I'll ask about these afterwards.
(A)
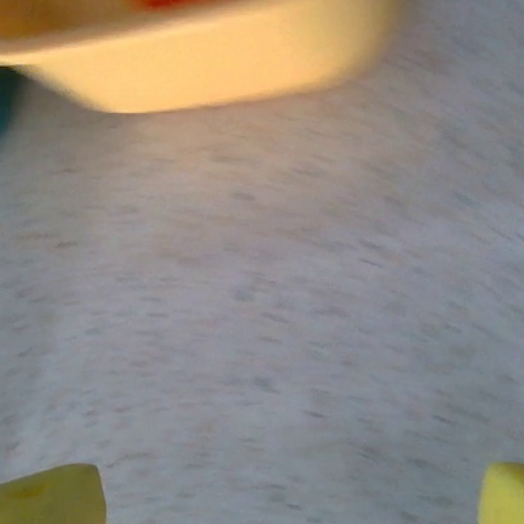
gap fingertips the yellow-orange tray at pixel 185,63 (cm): 12.5
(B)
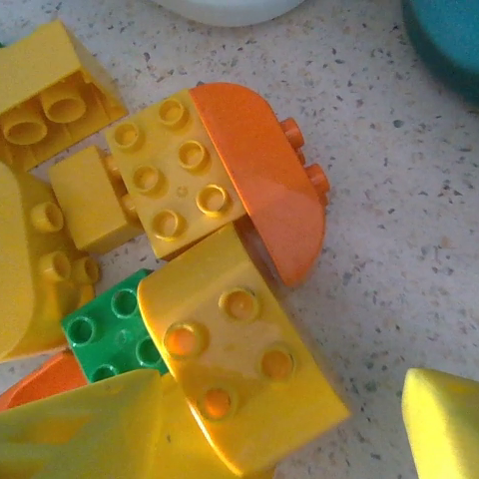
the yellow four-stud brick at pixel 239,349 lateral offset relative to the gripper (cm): 1.0 left
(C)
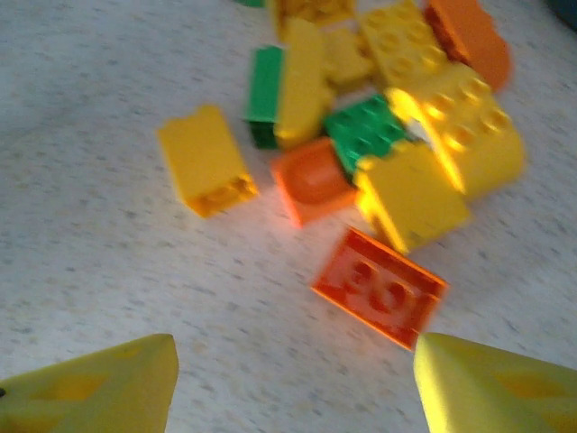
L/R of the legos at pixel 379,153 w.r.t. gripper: right
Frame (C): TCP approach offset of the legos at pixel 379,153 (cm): 8.9
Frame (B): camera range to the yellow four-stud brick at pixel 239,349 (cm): 9.3
